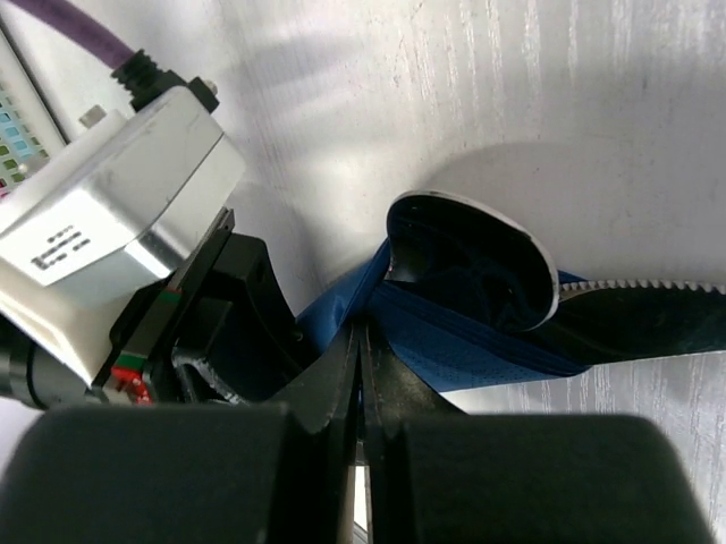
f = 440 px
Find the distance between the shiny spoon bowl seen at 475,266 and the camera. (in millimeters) 117 mm
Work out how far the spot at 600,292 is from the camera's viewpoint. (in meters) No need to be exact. 0.10 m
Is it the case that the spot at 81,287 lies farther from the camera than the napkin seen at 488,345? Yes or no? No
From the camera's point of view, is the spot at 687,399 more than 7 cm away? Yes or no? Yes
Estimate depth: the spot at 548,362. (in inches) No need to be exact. 5 in
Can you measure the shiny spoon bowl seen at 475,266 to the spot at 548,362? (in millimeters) 32 mm
